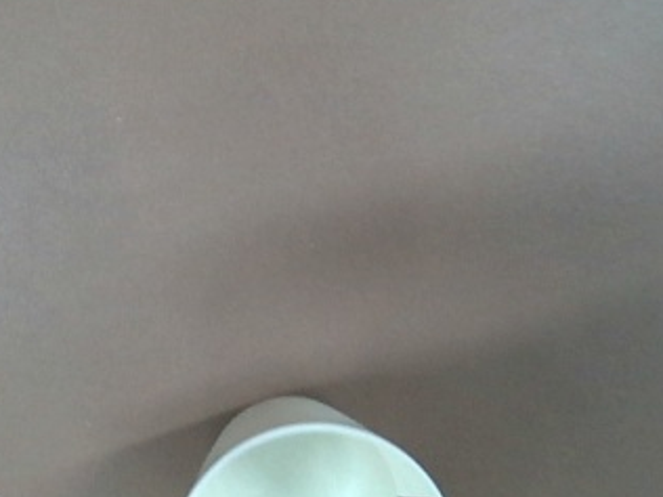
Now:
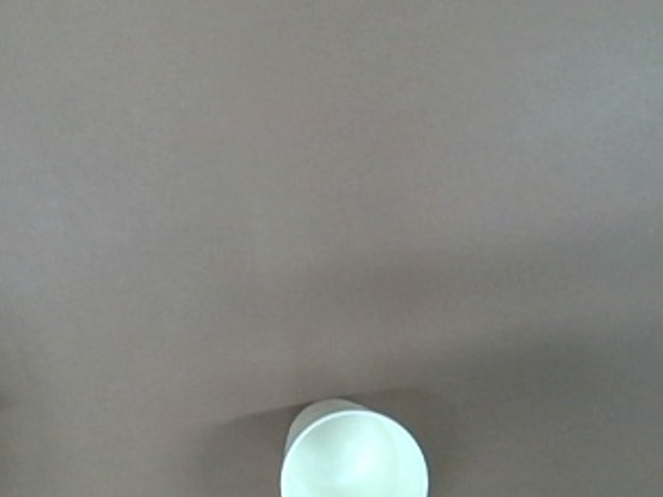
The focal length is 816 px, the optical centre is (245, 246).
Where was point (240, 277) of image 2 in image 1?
[97, 205]
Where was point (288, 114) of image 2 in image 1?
out of view
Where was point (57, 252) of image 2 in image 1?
out of view
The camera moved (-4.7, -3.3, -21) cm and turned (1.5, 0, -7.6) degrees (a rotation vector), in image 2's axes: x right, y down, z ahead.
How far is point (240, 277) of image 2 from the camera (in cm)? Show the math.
In image 1: (97, 205)
Lens distortion: small
Corrected for the turn = (97, 205) rotated by (-1.5, 0, 7.6) degrees = (102, 207)
Shift in x = 102 − 240 = -138 px
Pixels from centre = 102 − 245 = -143 px
Depth = (focal length × move right − pixels from centre × move ahead) ÷ shift = (816 × (-4.7) − (-143) × (-21)) ÷ (-138) = (-3835.2 − 3003) ÷ (-138) = -6838.2 ÷ (-138) = 49.6 cm
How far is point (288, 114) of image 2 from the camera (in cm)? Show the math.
In image 1: out of view, so can't triangulate
Estimated depth ≈ 50.1 cm
